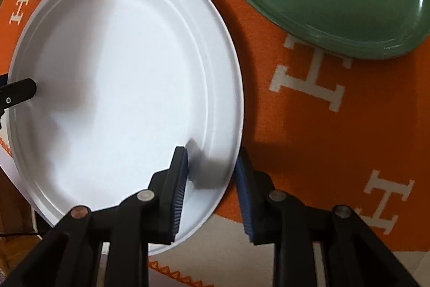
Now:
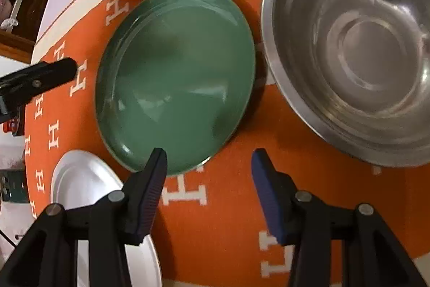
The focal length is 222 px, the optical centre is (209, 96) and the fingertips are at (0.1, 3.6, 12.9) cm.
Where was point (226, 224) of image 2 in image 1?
[349, 148]
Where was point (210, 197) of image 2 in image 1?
[344, 106]
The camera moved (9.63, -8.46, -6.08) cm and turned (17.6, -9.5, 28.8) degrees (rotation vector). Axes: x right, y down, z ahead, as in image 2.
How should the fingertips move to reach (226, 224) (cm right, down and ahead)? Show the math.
Match in image 1: (349, 148)
Lens distortion: too large to triangulate
Depth ≈ 14.7 cm
Right of the camera ≈ 1.3 cm
Down from the camera ≈ 9.7 cm
Offset = (right, down, depth) - fingertips = (1.3, 9.7, 14.7) - (0.1, 3.6, 12.9) = (1.2, 6.1, 1.8) cm
Between the fingers? no
